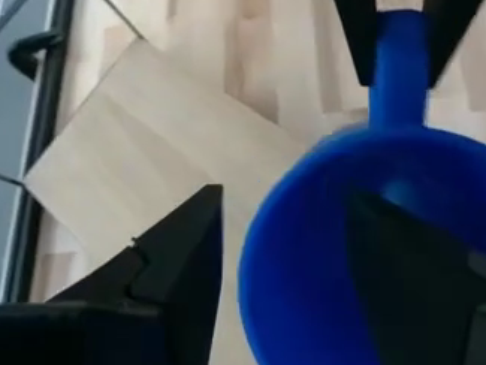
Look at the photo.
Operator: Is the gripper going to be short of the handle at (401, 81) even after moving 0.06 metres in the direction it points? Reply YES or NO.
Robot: NO
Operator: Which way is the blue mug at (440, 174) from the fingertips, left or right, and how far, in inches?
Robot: 1.9 inches to the right
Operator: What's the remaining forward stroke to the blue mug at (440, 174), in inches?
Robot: about 1.2 inches
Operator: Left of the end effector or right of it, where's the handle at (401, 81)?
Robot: right
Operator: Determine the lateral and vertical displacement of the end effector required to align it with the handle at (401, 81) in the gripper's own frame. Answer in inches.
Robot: 1.4 inches to the right and 0.8 inches up
